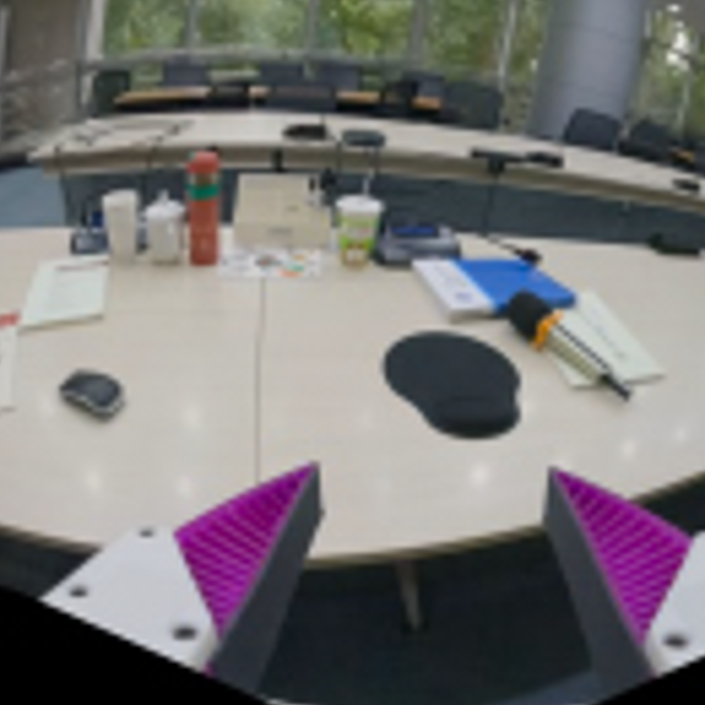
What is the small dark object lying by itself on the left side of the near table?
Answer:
It is a computer mouse.
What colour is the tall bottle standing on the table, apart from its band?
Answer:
The bottle is a red-orange colour.
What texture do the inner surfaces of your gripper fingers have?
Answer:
Parallel ridges
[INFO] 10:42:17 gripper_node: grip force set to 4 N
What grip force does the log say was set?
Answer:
4 N
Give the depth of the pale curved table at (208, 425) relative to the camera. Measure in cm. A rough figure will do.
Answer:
58 cm
